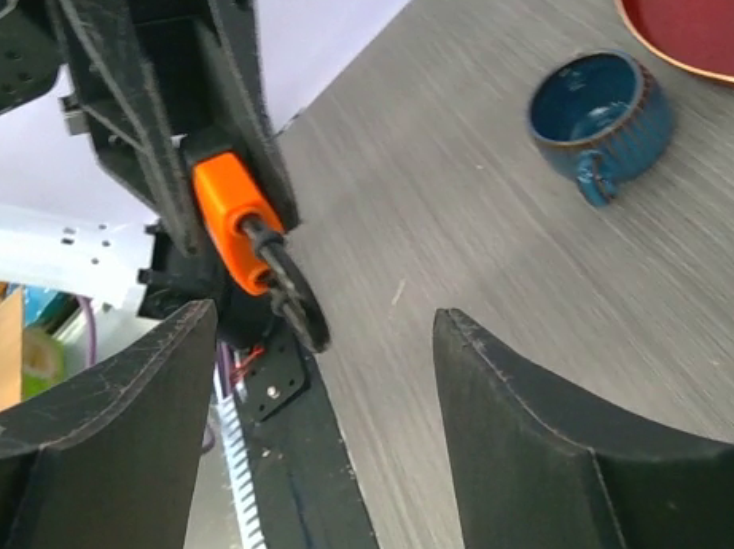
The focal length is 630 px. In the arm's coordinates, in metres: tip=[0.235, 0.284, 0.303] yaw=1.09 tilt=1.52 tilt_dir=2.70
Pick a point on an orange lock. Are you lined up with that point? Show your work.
Orange lock: at (230, 196)
Going straight down, the gripper lands at: (670, 523)
Gap right in the image ≈ -0.028 m
Gap up in the image ≈ 0.046 m
Image right, in the arm's axes = (cos(yaw), sin(yaw)) = (cos(1.09), sin(1.09)) = (0.462, 0.887)
Image up, in the arm's axes = (-sin(yaw), cos(yaw)) = (-0.887, 0.462)
Move = gap right × image right + gap up × image up = -0.028 × (0.462, 0.887) + 0.046 × (-0.887, 0.462) = (-0.054, -0.004) m
New position = tip + move = (0.235, 0.284) + (-0.054, -0.004) = (0.181, 0.280) m
Length of the move = √((-0.054)² + (-0.004)²) = 0.054 m
Lined up (within 0.02 m)? 0.054 ≥ 0.02, so no
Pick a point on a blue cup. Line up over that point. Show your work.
Blue cup: at (612, 140)
Going straight down, the gripper lands at: (670, 523)
Gap right in the image ≈ 0.044 m (as if seen from straight overhead; perspective puts the point's pixel left of the landing spot)
Gap up in the image ≈ 0.207 m
Image right, in the arm's axes = (cos(yaw), sin(yaw)) = (cos(1.09), sin(1.09)) = (0.462, 0.887)
Image up, in the arm's axes = (-sin(yaw), cos(yaw)) = (-0.887, 0.462)
Move = gap right × image right + gap up × image up = 0.044 × (0.462, 0.887) + 0.207 × (-0.887, 0.462) = (-0.163, 0.135) m
New position = tip + move = (0.235, 0.284) + (-0.163, 0.135) = (0.072, 0.419) m
Length of the move = √((-0.163)² + 0.135²) = 0.212 m
Lined up to begin with (within 0.02 m)? 0.212 ≥ 0.02, so no
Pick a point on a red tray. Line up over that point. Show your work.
Red tray: at (687, 5)
Going straight down, the gripper lands at: (670, 523)
Gap right in the image ≈ 0.117 m
Gap up in the image ≈ 0.333 m
Image right, in the arm's axes = (cos(yaw), sin(yaw)) = (cos(1.09), sin(1.09)) = (0.462, 0.887)
Image up, in the arm's axes = (-sin(yaw), cos(yaw)) = (-0.887, 0.462)
Move = gap right × image right + gap up × image up = 0.117 × (0.462, 0.887) + 0.333 × (-0.887, 0.462) = (-0.241, 0.258) m
New position = tip + move = (0.235, 0.284) + (-0.241, 0.258) = (-0.006, 0.542) m
Length of the move = √((-0.241)² + 0.258²) = 0.353 m
Lined up to begin with (within 0.02 m)? 0.353 ≥ 0.02, so no
